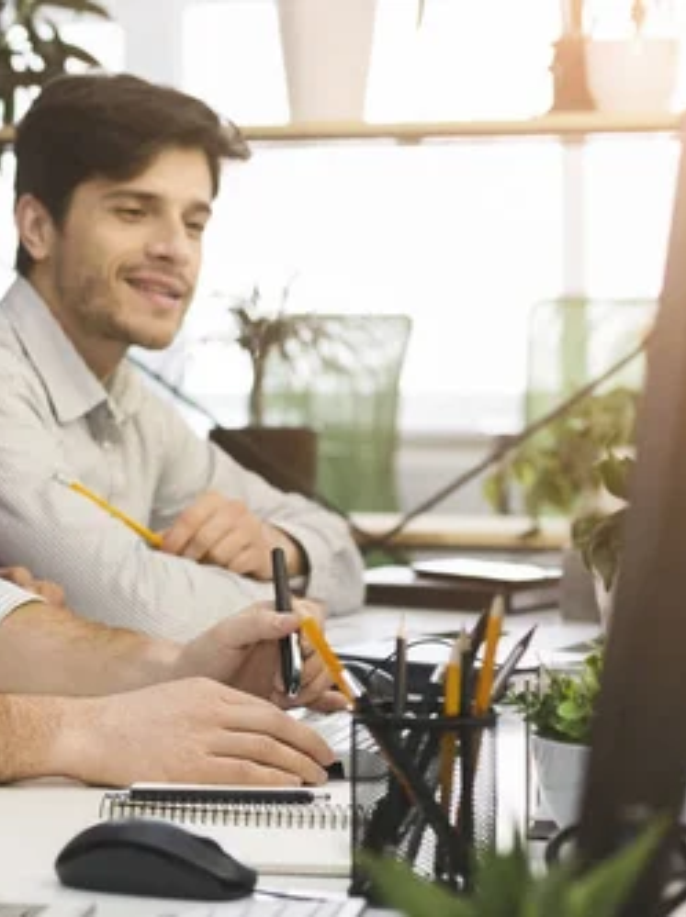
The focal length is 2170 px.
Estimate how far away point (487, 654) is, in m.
1.254
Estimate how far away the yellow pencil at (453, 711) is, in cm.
123.1
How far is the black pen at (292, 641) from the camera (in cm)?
179.5
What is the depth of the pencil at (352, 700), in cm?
121.0
